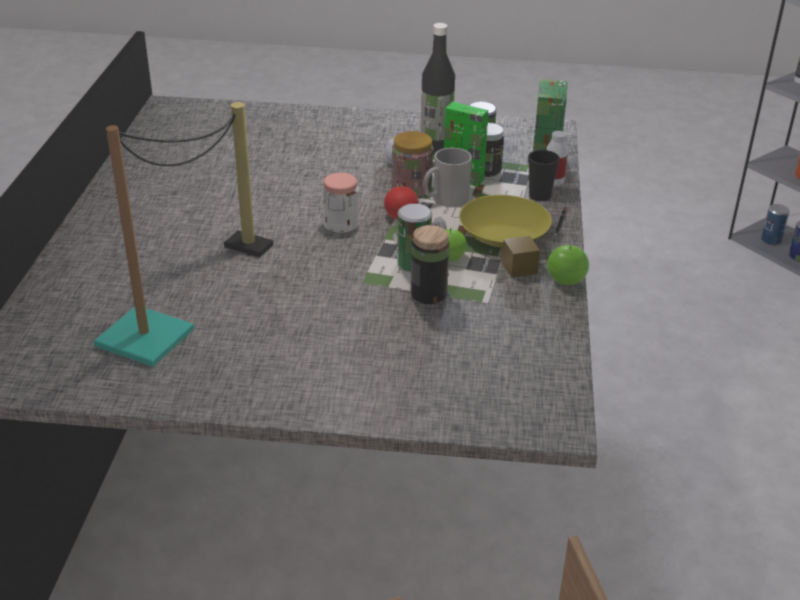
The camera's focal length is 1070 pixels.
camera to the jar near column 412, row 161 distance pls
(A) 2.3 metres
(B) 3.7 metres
(A) 2.3 metres
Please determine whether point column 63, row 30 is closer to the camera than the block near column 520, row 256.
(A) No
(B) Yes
(A) No
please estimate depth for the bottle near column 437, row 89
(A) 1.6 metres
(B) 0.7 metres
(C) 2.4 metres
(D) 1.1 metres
(C) 2.4 metres
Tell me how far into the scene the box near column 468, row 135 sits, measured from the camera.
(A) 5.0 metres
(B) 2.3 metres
(B) 2.3 metres
